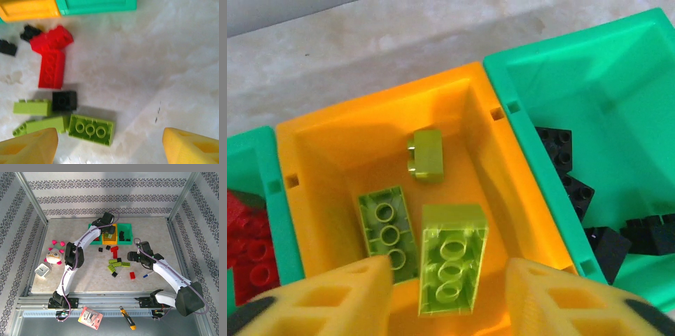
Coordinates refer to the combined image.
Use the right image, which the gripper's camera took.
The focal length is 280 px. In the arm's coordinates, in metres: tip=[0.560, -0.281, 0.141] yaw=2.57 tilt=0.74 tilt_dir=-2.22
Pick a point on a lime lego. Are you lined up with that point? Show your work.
Lime lego: at (451, 269)
Spot straight below the gripper: (443, 265)
Error right in the image ≈ 0.004 m
Error up in the image ≈ -0.002 m
Image right, in the arm's axes = (cos(yaw), sin(yaw)) = (cos(2.57), sin(2.57)) = (-0.841, 0.541)
Image up, in the arm's axes = (-sin(yaw), cos(yaw)) = (-0.541, -0.841)
Move = error right × image right + error up × image up = 0.004 × (-0.841, 0.541) + (-0.002) × (-0.541, -0.841) = (-0.002, 0.004) m
New position = tip + move = (0.560, -0.281) + (-0.002, 0.004) = (0.558, -0.277) m
Distance to move = √((-0.002)² + 0.004²) = 0.004 m
Lined up (within 0.02 m)? 0.004 < 0.02, so yes
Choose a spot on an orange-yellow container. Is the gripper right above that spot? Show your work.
Orange-yellow container: at (318, 140)
Spot straight below the gripper: (443, 265)
Error right in the image ≈ -0.072 m
Error up in the image ≈ 0.066 m
Image right, in the arm's axes = (cos(yaw), sin(yaw)) = (cos(2.57), sin(2.57)) = (-0.841, 0.541)
Image up, in the arm's axes = (-sin(yaw), cos(yaw)) = (-0.541, -0.841)
Move = error right × image right + error up × image up = -0.072 × (-0.841, 0.541) + 0.066 × (-0.541, -0.841) = (0.025, -0.094) m
New position = tip + move = (0.560, -0.281) + (0.025, -0.094) = (0.585, -0.375) m
Distance to move = √(0.025² + (-0.094)²) = 0.097 m
Lined up (within 0.02 m)? 0.097 ≥ 0.02, so no
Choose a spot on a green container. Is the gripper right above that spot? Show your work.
Green container: at (620, 91)
Spot straight below the gripper: (443, 265)
Error right in the image ≈ 0.135 m
Error up in the image ≈ 0.124 m
Image right, in the arm's axes = (cos(yaw), sin(yaw)) = (cos(2.57), sin(2.57)) = (-0.841, 0.541)
Image up, in the arm's axes = (-sin(yaw), cos(yaw)) = (-0.541, -0.841)
Move = error right × image right + error up × image up = 0.135 × (-0.841, 0.541) + 0.124 × (-0.541, -0.841) = (-0.181, -0.031) m
New position = tip + move = (0.560, -0.281) + (-0.181, -0.031) = (0.379, -0.312) m
Distance to move = √((-0.181)² + (-0.031)²) = 0.184 m
Lined up (within 0.02 m)? 0.184 ≥ 0.02, so no
